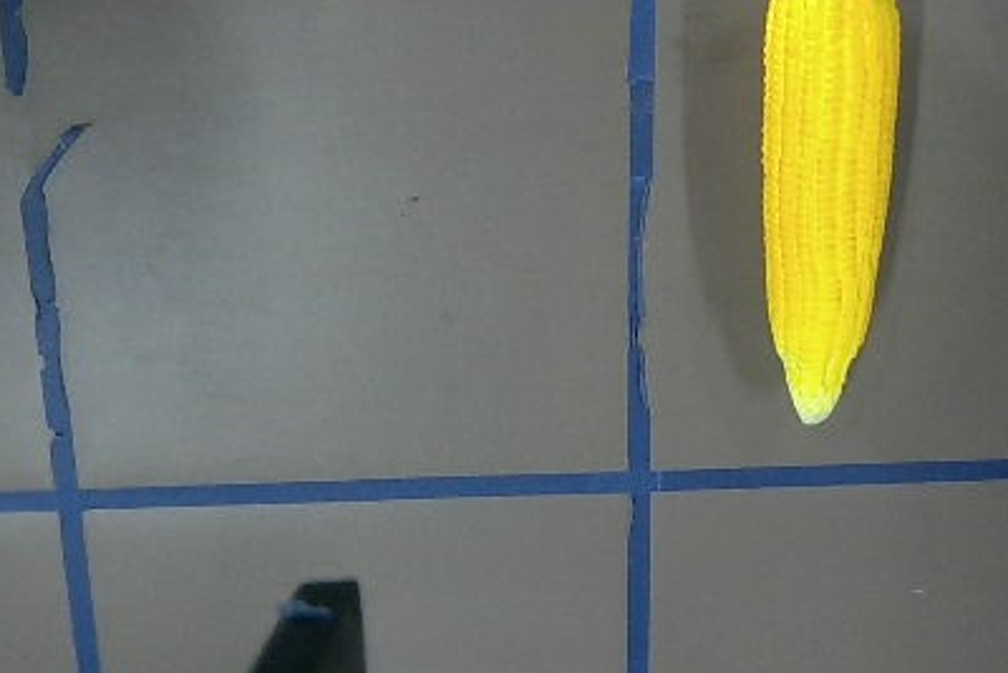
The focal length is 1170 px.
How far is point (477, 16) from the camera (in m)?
0.458
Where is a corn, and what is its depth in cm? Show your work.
Location: (830, 18)
Edges: (763, 187), (887, 190)
Apparent size = sqrt((887 - 763)**2 + (190 - 187)**2) = 124 px
Actual size ~ 4.6 cm
Distance from the camera = focal length * actual size / apparent size = 1170 * 4.6 / 124 = 43.4 cm
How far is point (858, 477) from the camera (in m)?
0.516
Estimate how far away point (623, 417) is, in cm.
50.2
